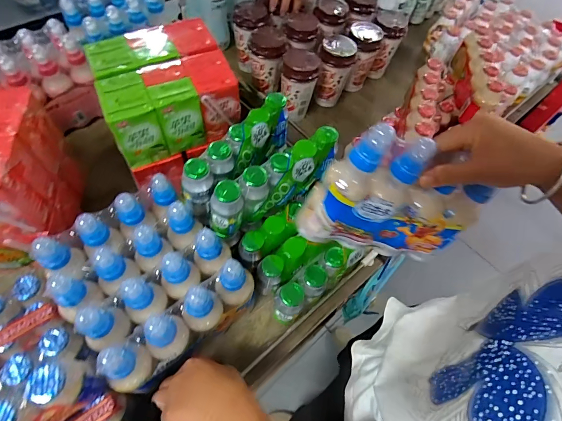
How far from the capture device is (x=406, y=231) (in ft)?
1.334

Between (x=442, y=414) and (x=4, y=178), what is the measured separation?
19.10 inches

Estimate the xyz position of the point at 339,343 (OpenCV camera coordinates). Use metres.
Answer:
(0.234, 0.533, 1.330)

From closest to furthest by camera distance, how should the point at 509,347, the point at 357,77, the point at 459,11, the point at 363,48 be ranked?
the point at 509,347 < the point at 363,48 < the point at 357,77 < the point at 459,11

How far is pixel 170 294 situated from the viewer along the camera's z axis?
44.5 cm

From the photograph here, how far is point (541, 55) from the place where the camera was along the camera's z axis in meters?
0.815

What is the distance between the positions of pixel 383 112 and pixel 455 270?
0.628 meters

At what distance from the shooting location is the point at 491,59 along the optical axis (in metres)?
0.652

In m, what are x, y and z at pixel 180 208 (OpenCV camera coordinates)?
(-0.130, -0.003, 0.431)

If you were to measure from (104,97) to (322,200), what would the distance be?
333 mm

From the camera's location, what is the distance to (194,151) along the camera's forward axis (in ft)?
1.827

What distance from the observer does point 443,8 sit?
3.434ft

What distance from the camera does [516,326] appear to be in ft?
0.805

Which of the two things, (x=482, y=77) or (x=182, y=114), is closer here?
(x=182, y=114)

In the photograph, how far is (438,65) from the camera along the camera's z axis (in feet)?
2.003

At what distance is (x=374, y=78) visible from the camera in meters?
0.862

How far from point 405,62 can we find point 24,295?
1017mm

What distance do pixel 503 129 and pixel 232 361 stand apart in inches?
18.04

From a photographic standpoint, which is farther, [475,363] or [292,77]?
[292,77]

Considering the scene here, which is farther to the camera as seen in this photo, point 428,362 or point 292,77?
point 292,77

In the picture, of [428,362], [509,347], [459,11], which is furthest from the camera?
[459,11]

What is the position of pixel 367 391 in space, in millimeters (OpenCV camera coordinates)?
(112, 235, 431)

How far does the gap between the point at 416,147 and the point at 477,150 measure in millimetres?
55
